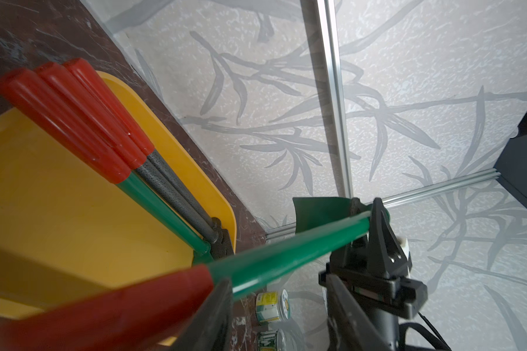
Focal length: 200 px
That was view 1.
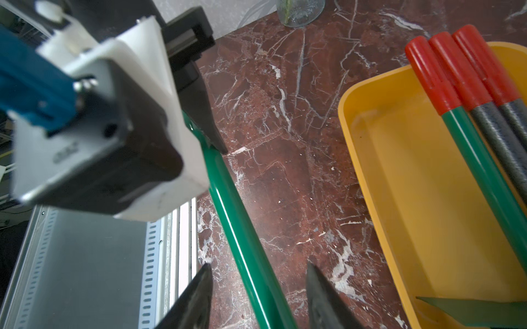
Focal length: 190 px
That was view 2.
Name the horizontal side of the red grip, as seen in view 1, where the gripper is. right
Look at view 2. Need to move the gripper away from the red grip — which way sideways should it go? left
